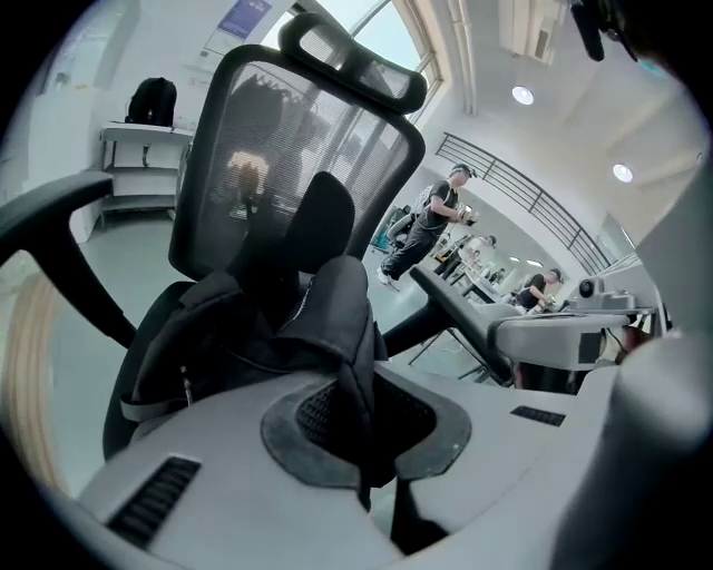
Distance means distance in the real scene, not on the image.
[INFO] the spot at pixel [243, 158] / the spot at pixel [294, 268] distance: 10.6 inches
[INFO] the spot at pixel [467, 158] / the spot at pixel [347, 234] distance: 221.1 inches
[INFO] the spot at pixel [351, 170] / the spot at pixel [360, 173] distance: 0.9 inches
